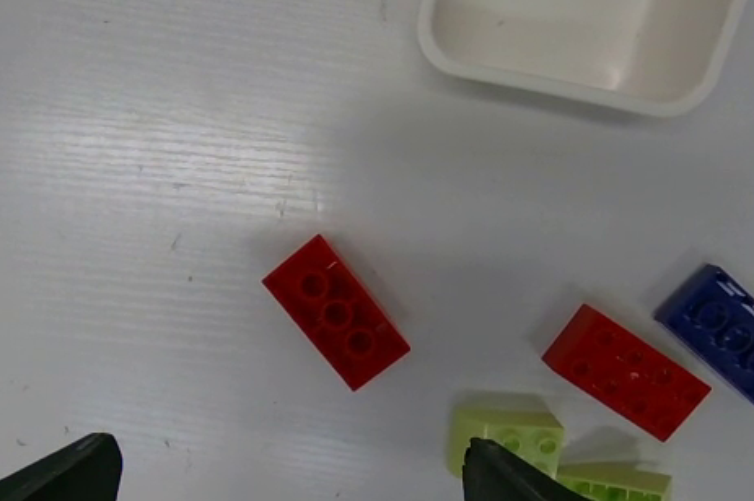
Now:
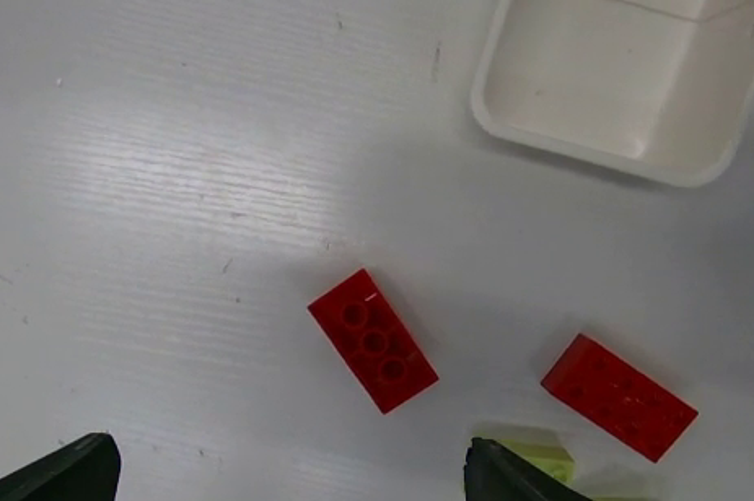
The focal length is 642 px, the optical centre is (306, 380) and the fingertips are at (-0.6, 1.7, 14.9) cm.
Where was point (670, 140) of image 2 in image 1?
[648, 67]
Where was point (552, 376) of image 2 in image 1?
[554, 351]
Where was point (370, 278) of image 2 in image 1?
[327, 245]
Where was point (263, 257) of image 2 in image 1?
[213, 230]
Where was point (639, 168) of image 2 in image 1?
[614, 99]
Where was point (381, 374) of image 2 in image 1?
[348, 348]
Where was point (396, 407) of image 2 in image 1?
[367, 382]
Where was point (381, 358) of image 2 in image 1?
[347, 331]
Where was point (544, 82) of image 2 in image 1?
[505, 10]
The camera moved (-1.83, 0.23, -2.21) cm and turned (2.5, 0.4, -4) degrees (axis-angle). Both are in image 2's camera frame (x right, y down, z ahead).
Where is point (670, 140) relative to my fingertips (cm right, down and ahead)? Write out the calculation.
Same point in image 1: (648, 67)
Lens distortion: small
Corrected for the turn = (648, 67) rotated by (-2.5, -0.4, 4) degrees = (655, 126)
Shift in x = 655 - 670 = -15 px
Pixels from centre = 655 - 306 = 349 px
Depth = (focal length * move right - pixels from centre * move ahead) / shift = (642 * (-1.83) - 349 * (-2.21)) / (-15) = (-1174.86 - (-771.29)) / (-15) = -403.57 / (-15) = 26.9 cm
Right of the camera: about 15.5 cm
Down from the camera: about -10.2 cm
From the fingertips = (right, down, depth) - fingertips = (15.5, -10.2, 26.9) - (-0.6, 1.7, 14.9) = (16.1, -11.9, 12.0) cm
Is that point where the fingertips would close? no
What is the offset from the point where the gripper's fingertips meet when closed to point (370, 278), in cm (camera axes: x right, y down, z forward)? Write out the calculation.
Same point in image 1: (327, 245)
Lens distortion: small
Corrected for the turn = (327, 245) rotated by (-2.5, -0.4, 4) degrees = (331, 276)
Shift in x = 331 - 370 = -39 px
Pixels from centre = 331 - 306 = 25 px
Depth = (focal length * move right - pixels from centre * move ahead) / shift = (642 * (-1.83) - 25 * (-2.21)) / (-39) = (-1174.86 - (-55.25)) / (-39) = -1119.61 / (-39) = 28.7 cm
Right of the camera = (x - centre x) * depth / focal length = (370 - 306) * 28.7 / 642 = 2.9 cm
Down from the camera = (y - centre y) * depth / focal length = (278 - 380) * 28.7 / 642 = -4.6 cm
From the fingertips = (right, down, depth) - fingertips = (2.9, -4.6, 28.7) - (-0.6, 1.7, 14.9) = (3.5, -6.3, 13.8) cm
Is that point where the fingertips would close? no
